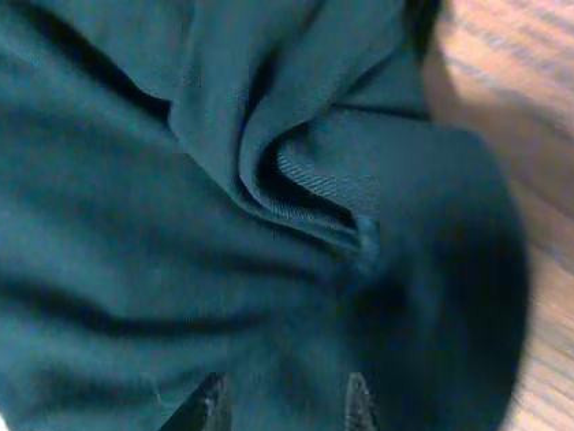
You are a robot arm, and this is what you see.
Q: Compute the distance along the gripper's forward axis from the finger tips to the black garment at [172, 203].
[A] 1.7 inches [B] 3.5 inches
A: [B]
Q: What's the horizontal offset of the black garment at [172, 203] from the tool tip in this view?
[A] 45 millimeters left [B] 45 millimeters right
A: [A]
